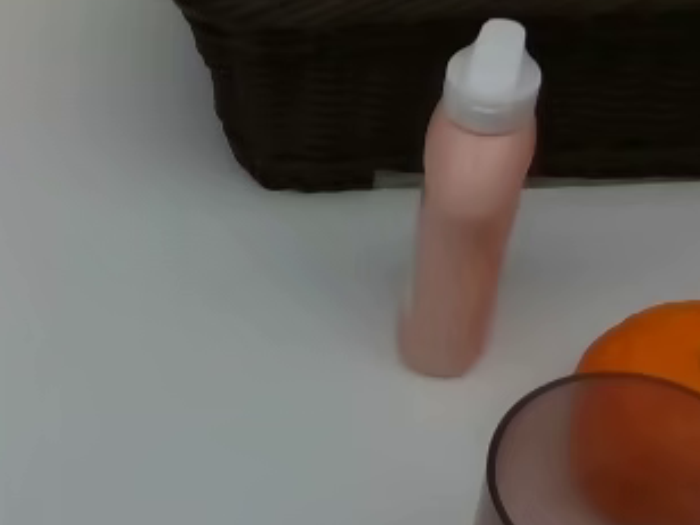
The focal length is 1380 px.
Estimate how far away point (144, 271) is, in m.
0.52
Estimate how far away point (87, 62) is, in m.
0.58
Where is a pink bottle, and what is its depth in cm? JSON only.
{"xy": [482, 123], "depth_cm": 41.1}
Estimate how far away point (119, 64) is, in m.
0.58
